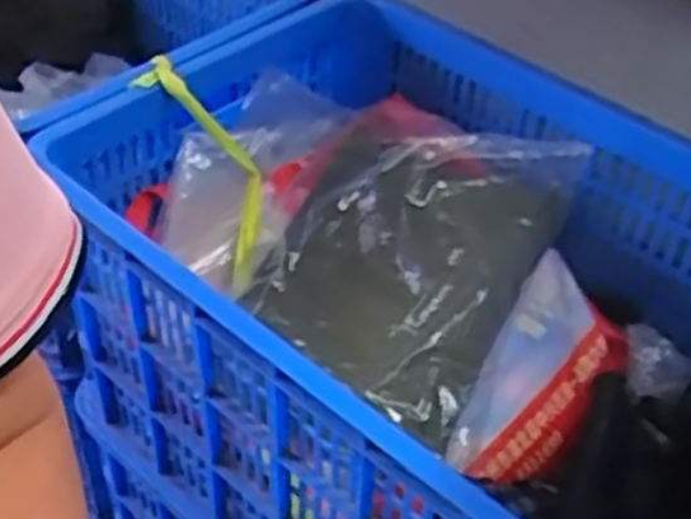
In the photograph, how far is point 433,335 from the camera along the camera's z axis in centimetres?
75.5

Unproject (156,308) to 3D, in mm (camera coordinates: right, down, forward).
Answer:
(-142, 37, 736)

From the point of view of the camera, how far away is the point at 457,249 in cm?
81.3

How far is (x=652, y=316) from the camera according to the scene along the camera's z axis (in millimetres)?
904

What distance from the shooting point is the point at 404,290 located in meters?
0.799

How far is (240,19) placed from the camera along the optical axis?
1.085 meters

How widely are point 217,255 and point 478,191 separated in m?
0.239

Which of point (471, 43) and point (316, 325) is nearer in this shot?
point (316, 325)

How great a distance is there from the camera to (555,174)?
873 millimetres

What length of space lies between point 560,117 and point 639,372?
0.786 feet

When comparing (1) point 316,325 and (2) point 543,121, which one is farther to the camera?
(2) point 543,121

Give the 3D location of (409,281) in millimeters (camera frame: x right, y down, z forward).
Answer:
(52, 18, 799)

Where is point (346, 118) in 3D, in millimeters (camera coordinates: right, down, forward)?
(1, -142, 985)

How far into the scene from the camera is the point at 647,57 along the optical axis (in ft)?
2.524

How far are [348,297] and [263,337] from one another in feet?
0.588

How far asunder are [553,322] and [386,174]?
198 millimetres

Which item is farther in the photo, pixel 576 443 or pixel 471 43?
pixel 471 43

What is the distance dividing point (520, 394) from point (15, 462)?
529 millimetres

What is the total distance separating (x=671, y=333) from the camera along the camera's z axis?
0.901m

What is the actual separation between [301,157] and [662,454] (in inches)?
17.12

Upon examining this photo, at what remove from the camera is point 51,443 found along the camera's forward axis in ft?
1.213
